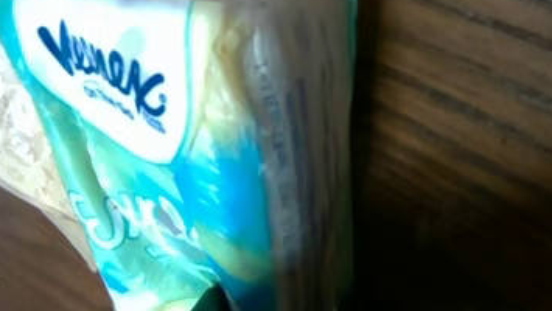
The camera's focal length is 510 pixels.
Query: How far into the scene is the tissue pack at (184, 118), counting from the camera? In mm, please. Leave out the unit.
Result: 64
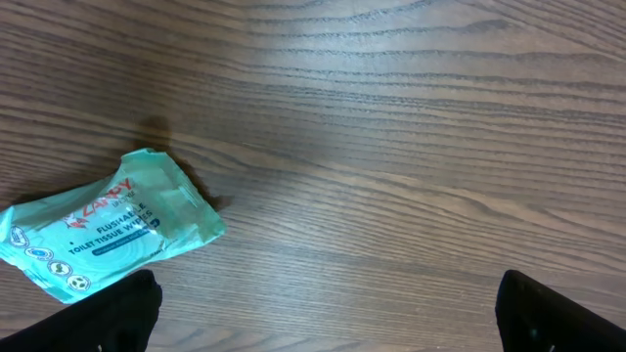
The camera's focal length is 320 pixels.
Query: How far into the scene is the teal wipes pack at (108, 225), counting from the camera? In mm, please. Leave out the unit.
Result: 185
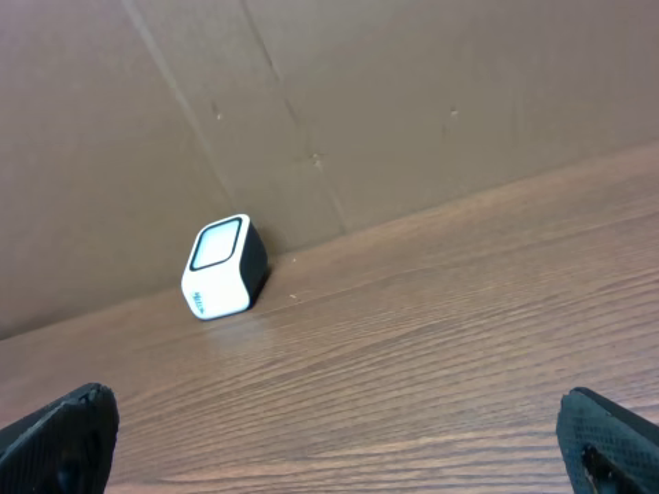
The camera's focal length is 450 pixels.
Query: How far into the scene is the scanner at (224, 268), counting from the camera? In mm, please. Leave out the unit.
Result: 564
